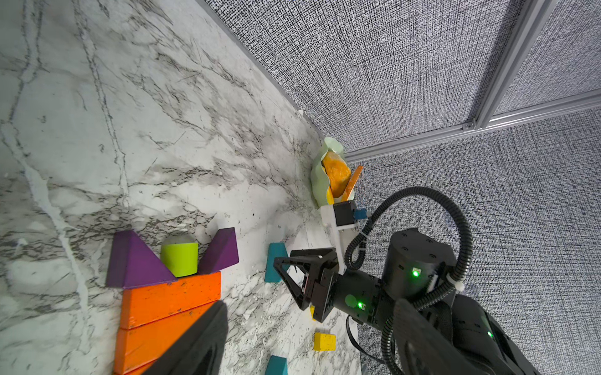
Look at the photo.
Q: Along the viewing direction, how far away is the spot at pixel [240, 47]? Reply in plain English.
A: Around 356 mm.
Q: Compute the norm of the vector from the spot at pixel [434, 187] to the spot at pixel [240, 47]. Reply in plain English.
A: I get 683 mm.
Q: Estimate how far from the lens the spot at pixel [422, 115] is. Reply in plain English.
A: It's roughly 644 mm from the lens.
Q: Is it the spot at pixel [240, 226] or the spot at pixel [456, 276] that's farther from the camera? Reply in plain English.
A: The spot at pixel [240, 226] is the more distant one.
